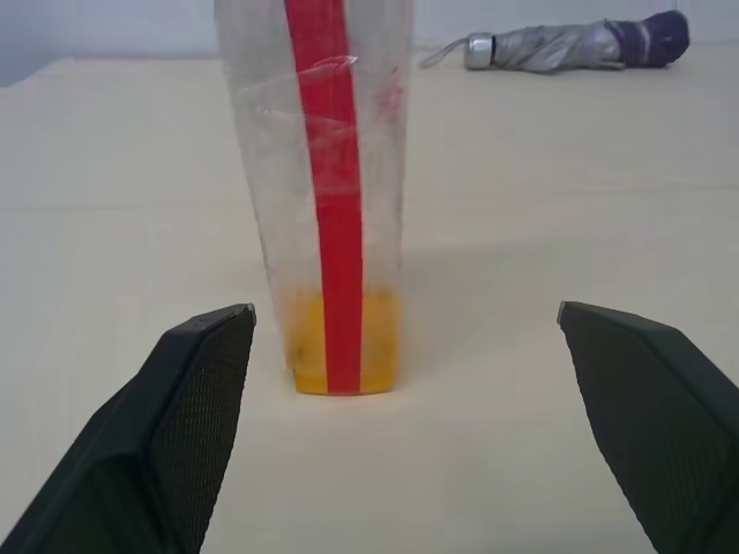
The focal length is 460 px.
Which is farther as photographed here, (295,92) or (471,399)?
(471,399)

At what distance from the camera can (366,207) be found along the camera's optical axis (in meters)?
0.131

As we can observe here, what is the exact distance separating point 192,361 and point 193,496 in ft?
0.067

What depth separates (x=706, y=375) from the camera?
6.6 centimetres

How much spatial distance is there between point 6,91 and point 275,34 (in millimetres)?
570

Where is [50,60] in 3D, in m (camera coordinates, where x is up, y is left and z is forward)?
(0.283, 0.419, 0.583)

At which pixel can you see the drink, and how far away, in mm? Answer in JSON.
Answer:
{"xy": [341, 345], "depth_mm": 158}

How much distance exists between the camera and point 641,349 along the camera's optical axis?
0.075 meters

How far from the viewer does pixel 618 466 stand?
0.081 m

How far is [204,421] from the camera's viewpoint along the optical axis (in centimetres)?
7.2

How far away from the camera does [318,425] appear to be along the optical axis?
0.528 feet

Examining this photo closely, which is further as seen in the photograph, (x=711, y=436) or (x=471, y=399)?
(x=471, y=399)

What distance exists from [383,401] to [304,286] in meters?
0.055

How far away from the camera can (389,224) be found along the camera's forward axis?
0.451 ft

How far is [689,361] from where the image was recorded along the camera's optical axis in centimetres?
6.9

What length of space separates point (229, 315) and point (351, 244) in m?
0.055

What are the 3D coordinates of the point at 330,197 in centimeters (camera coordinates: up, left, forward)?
(2.3, 1.2, 12.8)

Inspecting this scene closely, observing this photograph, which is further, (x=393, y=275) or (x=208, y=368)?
(x=393, y=275)
